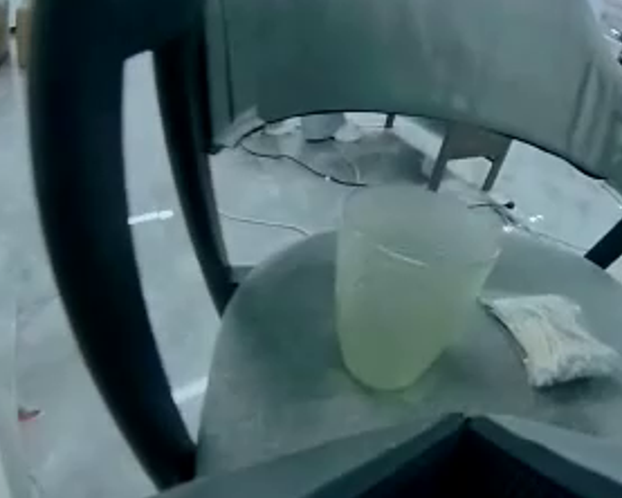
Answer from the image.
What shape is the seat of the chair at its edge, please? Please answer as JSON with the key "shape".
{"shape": "rounded"}
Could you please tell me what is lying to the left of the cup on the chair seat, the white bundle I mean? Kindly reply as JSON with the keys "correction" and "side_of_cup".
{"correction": "The white bundle is to the right of the cup, not the left.", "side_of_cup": "right"}
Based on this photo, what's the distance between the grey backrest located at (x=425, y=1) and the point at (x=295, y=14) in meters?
0.158 meters
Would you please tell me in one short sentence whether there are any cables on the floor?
Yes, there are cables on the floor.
